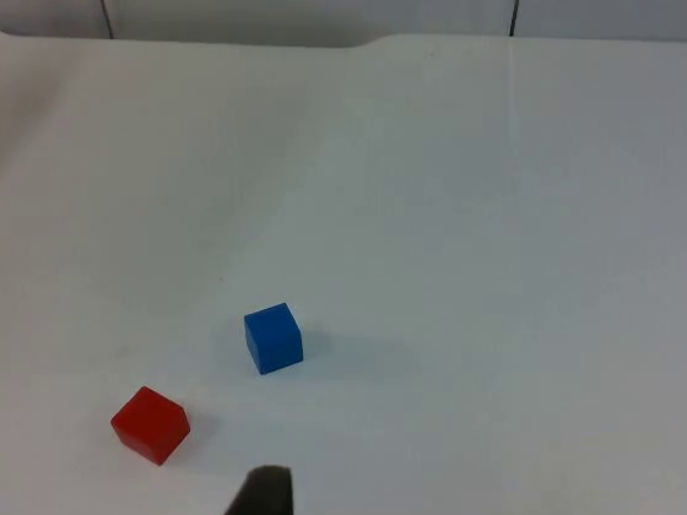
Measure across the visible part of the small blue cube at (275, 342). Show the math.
True span ≈ 3.9 cm
Edges: (264, 309), (284, 368)
Apparent span = sqrt((284 - 264)^2 + (368 - 309)^2) = 62 px
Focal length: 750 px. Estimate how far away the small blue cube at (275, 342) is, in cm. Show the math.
Depth = focal length * true span / apparent span = 750 * 3.9 / 62 = 47.2 cm
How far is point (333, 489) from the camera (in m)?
0.421
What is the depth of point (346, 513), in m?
0.412
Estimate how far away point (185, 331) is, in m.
0.499
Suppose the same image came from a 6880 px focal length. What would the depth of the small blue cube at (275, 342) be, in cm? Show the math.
Depth = focal length * true span / apparent span = 6880 * 3.9 / 62 = 432.8 cm
